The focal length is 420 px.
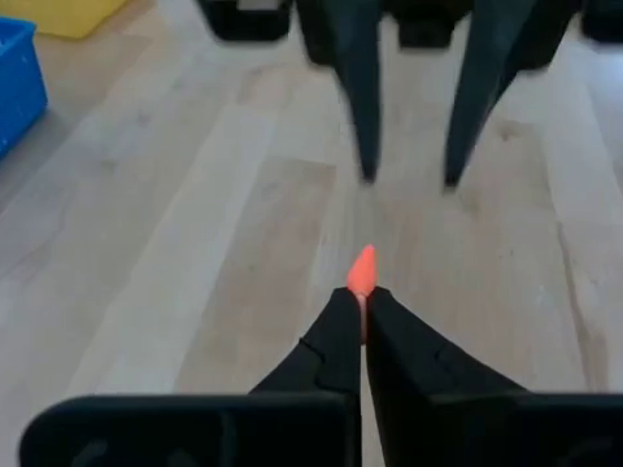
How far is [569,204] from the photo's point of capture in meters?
0.260

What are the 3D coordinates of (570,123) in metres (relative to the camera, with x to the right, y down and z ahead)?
(0.195, -0.083, 0.310)

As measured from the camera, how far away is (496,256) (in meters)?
0.235

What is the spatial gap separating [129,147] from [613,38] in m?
0.273

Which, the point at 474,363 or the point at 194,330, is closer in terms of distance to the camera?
the point at 474,363

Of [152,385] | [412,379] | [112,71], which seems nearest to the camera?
[412,379]

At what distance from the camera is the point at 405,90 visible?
0.334 m

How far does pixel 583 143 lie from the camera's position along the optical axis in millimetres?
297

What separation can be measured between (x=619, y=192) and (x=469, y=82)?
0.222 meters

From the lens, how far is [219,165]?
279 millimetres

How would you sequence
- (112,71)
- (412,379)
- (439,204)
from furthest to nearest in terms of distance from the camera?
(112,71) > (439,204) > (412,379)

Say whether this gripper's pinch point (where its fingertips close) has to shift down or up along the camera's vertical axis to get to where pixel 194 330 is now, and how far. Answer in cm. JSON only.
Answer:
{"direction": "down", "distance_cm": 2.7}

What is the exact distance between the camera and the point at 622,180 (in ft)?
0.897

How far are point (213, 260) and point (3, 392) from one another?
11.0 centimetres

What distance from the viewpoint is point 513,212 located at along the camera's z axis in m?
0.256

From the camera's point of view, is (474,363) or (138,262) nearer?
(474,363)

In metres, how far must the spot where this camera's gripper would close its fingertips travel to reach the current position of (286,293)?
0.114

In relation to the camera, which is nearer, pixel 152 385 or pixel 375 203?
pixel 152 385

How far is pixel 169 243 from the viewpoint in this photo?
0.784 ft

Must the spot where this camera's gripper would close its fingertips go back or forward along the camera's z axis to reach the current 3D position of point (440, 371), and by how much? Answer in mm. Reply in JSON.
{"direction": "back", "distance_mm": 46}

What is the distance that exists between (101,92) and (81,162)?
3.14 inches

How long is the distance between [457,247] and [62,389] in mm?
210

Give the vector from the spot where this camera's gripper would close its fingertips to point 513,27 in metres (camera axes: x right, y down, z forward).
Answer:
(0.042, -0.076, 0.004)

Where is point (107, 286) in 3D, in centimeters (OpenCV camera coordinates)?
(-10.7, 2.7, 22.1)

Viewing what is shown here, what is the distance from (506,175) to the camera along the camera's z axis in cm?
27.5

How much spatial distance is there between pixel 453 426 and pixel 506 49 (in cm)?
10.3

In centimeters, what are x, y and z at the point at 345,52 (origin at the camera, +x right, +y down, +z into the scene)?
(1.0, -5.2, 12.0)
